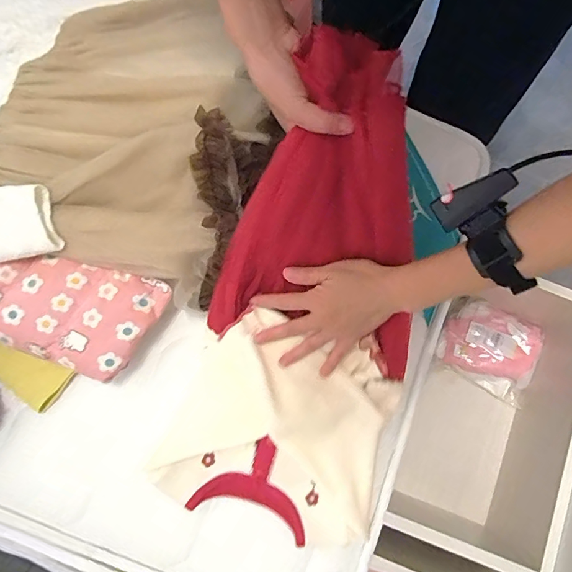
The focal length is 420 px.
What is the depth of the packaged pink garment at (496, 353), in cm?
87.3
